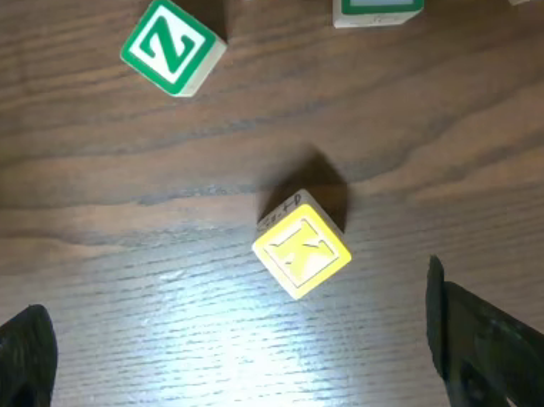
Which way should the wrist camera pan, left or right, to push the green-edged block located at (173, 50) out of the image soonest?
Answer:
Right.
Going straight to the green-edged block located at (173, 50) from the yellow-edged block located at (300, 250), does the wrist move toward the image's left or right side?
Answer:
Left.
